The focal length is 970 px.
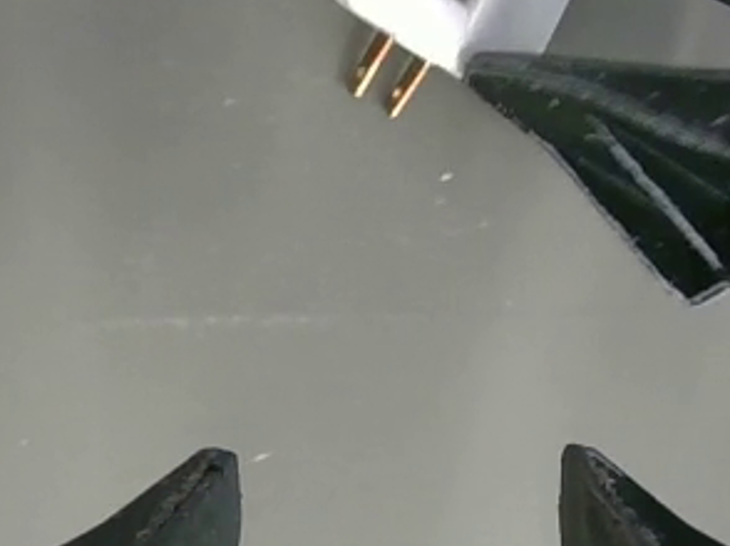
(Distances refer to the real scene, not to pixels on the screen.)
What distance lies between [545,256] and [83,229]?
0.142m

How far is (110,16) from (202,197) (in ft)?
0.151

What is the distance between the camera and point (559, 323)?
313 millimetres

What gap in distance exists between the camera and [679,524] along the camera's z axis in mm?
106

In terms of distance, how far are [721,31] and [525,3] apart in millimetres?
96

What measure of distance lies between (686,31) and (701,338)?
0.116m

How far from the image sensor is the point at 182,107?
0.225m

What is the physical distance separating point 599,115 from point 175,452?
137mm

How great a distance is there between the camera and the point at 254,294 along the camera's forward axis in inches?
9.89

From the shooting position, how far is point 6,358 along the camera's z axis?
0.733 feet

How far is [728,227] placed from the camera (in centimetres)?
21.5

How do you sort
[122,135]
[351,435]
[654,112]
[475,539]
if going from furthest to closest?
1. [475,539]
2. [351,435]
3. [122,135]
4. [654,112]

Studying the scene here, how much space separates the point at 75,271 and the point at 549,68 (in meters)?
0.118

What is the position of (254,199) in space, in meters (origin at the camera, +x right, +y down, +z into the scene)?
(-0.027, -0.018, 0.242)

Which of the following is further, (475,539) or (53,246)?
(475,539)

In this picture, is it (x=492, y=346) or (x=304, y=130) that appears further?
(x=492, y=346)

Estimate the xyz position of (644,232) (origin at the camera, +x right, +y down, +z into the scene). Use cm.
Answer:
(6.8, -1.0, 23.6)

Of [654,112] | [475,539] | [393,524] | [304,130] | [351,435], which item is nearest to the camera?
[654,112]

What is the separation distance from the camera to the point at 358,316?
10.65 inches

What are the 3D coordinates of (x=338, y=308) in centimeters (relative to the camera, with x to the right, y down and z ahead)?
(-0.7, 1.0, 26.6)

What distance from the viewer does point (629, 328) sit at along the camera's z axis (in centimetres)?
33.1

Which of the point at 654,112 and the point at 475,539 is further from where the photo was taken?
the point at 475,539

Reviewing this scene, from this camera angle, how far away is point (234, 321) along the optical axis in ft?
0.823
